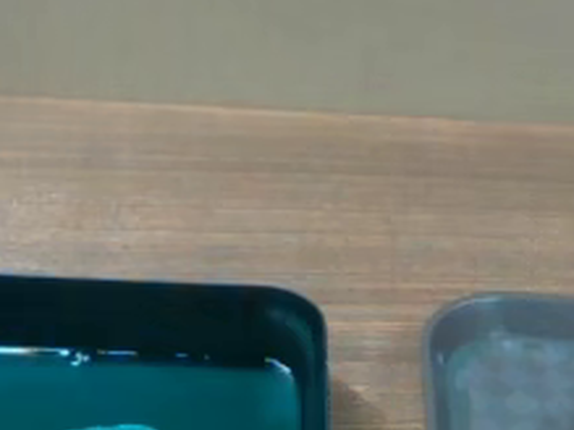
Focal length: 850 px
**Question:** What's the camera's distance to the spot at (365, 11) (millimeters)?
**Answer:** 581 mm

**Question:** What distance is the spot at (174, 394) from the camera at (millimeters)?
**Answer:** 350 mm

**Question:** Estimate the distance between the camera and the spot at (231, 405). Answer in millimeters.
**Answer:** 346 mm

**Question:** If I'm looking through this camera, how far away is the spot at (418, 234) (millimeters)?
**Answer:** 479 mm

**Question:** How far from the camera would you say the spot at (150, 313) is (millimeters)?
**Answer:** 357 mm

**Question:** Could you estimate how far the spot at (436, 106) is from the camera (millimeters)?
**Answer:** 616 mm

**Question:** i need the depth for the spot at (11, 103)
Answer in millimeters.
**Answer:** 610 mm

